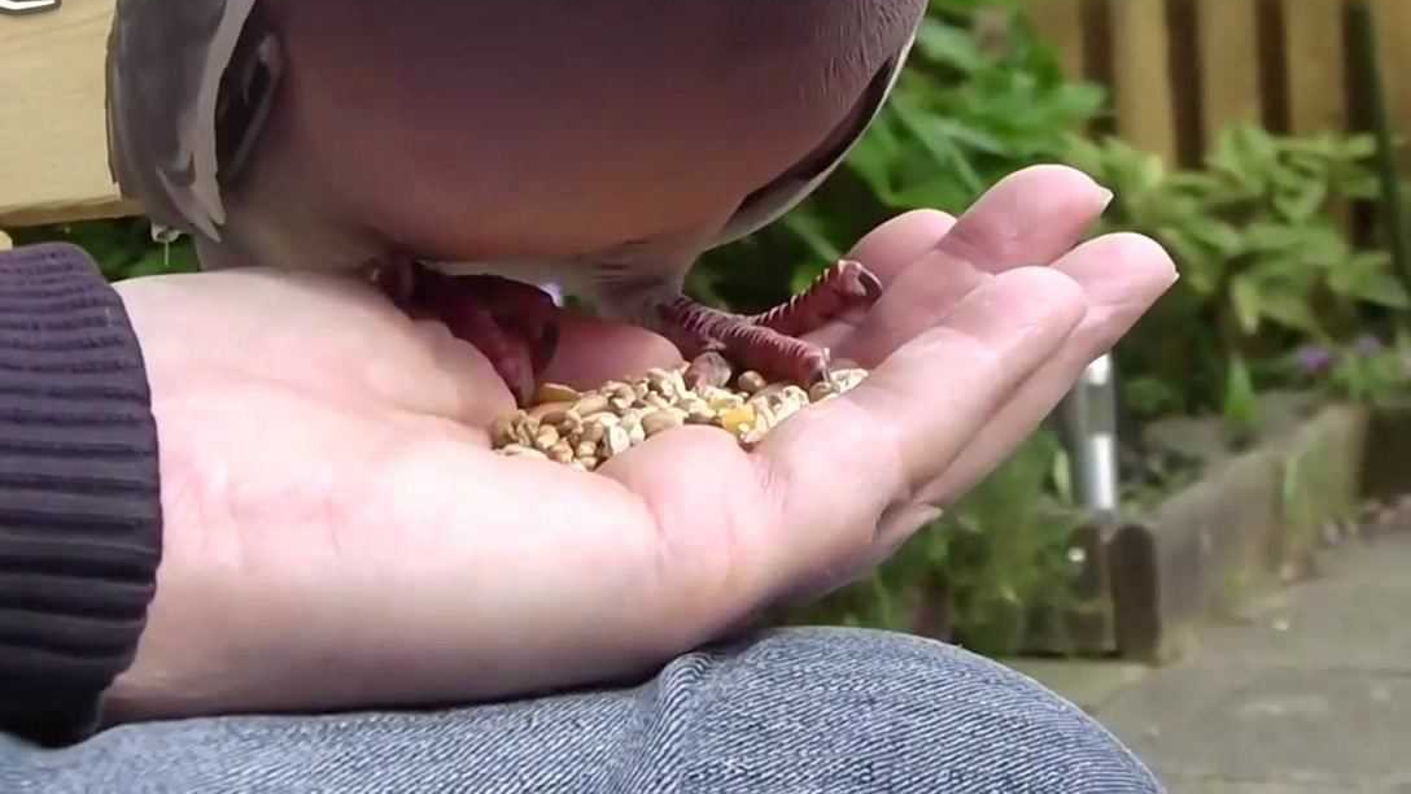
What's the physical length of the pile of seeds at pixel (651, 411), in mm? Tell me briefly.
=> It's about 63 millimeters long.
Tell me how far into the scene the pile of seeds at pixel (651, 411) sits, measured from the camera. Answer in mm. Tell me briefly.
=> It's 486 millimeters away.
